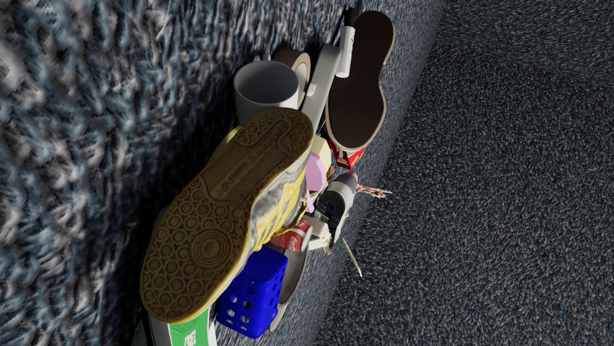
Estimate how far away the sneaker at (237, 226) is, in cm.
45.0
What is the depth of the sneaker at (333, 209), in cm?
101.8
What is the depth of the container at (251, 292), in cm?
70.3
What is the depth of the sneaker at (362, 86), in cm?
86.5
